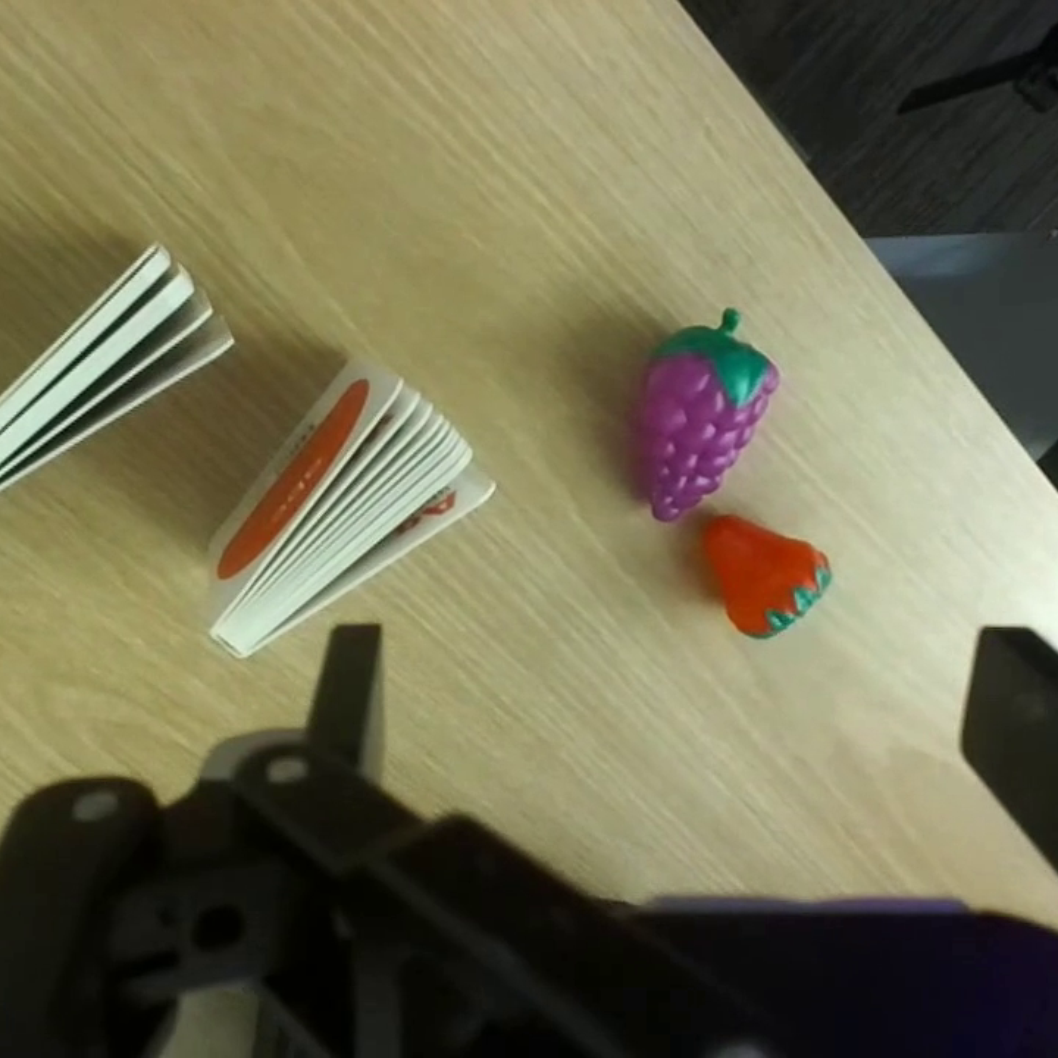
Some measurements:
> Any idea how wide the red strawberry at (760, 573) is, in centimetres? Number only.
5.2
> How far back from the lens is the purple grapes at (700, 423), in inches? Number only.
15.4
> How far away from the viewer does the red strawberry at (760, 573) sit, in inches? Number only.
16.9
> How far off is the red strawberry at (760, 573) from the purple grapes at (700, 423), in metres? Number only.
0.074
